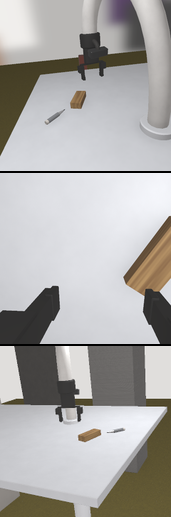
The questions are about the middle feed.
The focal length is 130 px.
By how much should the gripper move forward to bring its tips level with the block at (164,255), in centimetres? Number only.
5.6
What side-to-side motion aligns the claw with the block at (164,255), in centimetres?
right by 7.1
